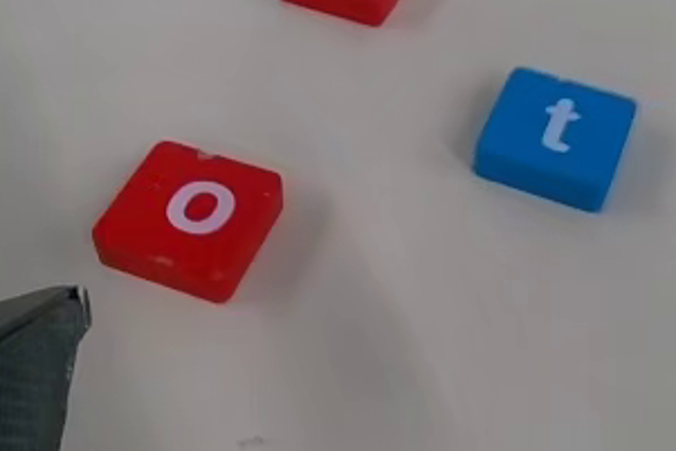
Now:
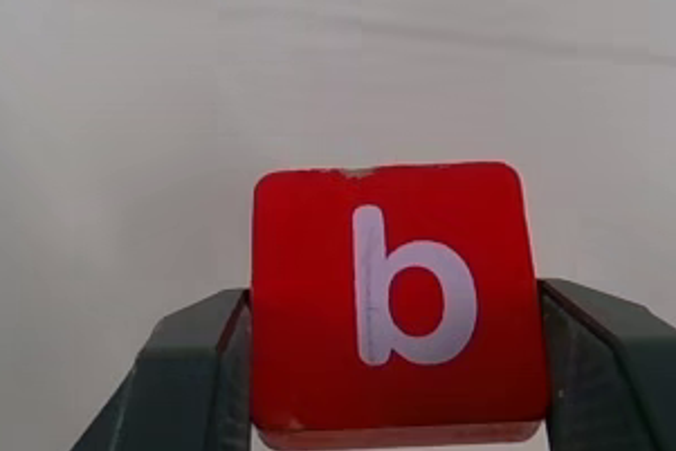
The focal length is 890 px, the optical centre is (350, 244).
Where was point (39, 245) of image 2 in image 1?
out of view
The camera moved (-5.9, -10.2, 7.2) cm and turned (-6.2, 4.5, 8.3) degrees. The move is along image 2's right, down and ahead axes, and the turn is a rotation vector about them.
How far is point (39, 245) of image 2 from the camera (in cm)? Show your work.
Match in image 1: out of view, so can't triangulate
Estimated depth ~ 17.6 cm
